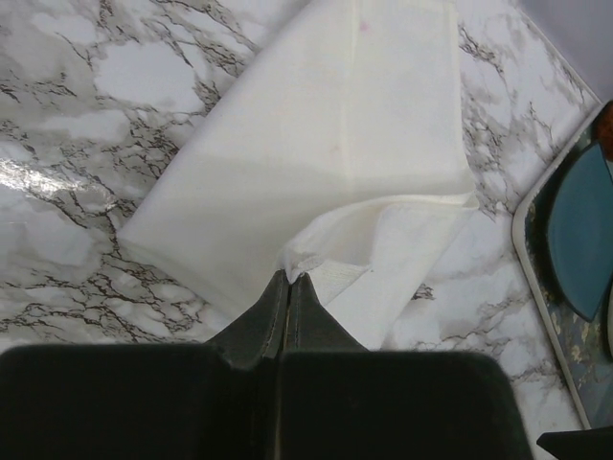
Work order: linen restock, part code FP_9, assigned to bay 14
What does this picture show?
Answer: A black gripper is pinching a white cloth that lies partly folded on a marble-patterned surface, with part of a tray visible at the right.
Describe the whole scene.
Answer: A white cloth lies on a white surface with dark marble-like veining, and a black gripper at the bottom holds a bit of it. At the right edge, part of a tray with a raised rim holds a blue-green item and other partly visible things. A plain greyish area fills the top right corner.
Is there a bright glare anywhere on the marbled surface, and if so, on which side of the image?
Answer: Yes, on the left side
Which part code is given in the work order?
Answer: FP_9
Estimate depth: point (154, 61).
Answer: It's about 22cm away.
